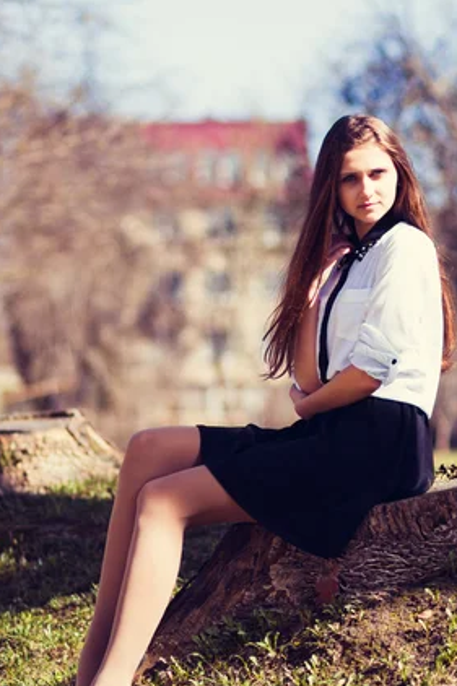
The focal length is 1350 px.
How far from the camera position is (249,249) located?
35729 mm

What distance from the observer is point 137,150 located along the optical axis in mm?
22731

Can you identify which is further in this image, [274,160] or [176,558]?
[274,160]

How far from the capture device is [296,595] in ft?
14.7

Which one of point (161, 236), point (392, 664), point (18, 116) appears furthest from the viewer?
point (161, 236)

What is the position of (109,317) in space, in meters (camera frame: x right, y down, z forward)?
(-2.69, -0.57, 30.50)

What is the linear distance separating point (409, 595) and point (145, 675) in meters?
0.91

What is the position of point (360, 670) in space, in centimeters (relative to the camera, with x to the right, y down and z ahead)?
(40, 99, 409)

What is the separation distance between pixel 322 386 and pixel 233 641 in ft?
2.90

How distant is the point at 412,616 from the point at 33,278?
72.9ft

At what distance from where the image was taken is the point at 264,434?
14.7 ft

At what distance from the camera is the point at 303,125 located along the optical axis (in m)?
25.1

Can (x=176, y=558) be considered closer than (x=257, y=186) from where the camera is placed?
Yes

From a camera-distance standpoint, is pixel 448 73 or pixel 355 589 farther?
pixel 448 73

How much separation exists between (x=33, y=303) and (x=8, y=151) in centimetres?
993

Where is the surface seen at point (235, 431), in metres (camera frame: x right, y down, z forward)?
(0.02, 0.29, 4.45)

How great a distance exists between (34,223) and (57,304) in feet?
23.4

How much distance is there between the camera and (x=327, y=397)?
4.32m

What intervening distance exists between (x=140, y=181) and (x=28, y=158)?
435 cm

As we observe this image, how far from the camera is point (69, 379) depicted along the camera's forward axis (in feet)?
98.7

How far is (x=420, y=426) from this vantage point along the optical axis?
4290 millimetres

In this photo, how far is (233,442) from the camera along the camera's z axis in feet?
14.4

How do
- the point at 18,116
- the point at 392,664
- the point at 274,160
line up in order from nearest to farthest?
1. the point at 392,664
2. the point at 18,116
3. the point at 274,160
